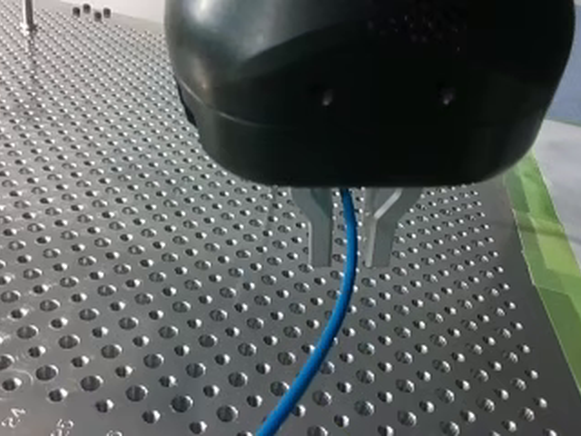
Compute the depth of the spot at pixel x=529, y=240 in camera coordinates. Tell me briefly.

Close to 16.6 inches.

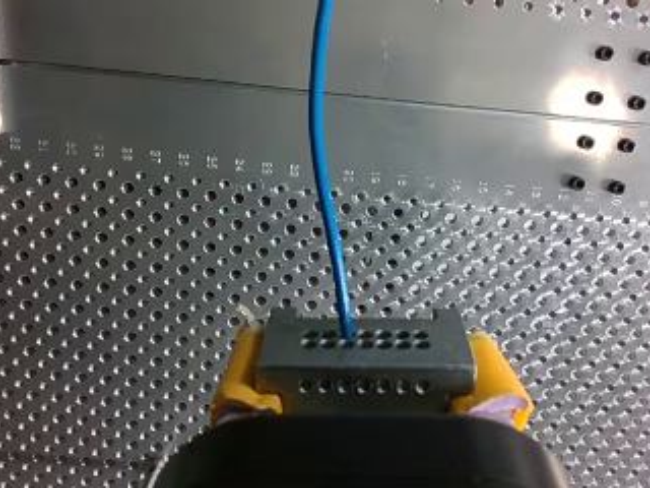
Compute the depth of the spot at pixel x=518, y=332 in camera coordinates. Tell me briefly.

Close to 18.9 inches.

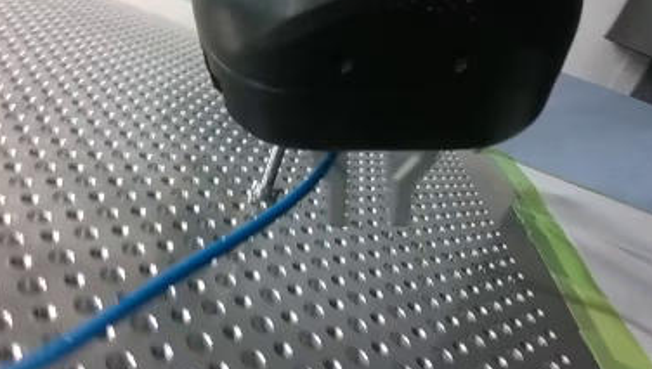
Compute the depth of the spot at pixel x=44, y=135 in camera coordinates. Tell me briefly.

Close to 11.0 inches.

